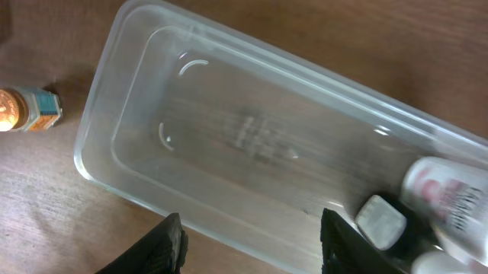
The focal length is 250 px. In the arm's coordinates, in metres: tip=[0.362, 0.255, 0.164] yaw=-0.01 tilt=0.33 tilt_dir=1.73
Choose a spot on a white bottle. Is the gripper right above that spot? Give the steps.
White bottle: at (444, 191)
Going straight down, the gripper lands at: (252, 153)
Offset right in the picture: about 0.149 m
Offset up in the picture: about -0.016 m
Picture right, in the arm's axes = (cos(yaw), sin(yaw)) = (cos(-0.01), sin(-0.01)) = (1.000, -0.010)
Picture up, in the arm's axes = (-sin(yaw), cos(yaw)) = (0.010, 1.000)
Move = offset right * picture right + offset up * picture up = 0.149 * (1.000, -0.010) + (-0.016) * (0.010, 1.000) = (0.149, -0.017) m
New position = tip + move = (0.362, 0.255) + (0.149, -0.017) = (0.511, 0.238) m
Distance to move = sqrt(0.149^2 + (-0.017)^2) = 0.150 m
Lined up (within 0.02 m)? 0.150 >= 0.02, so no
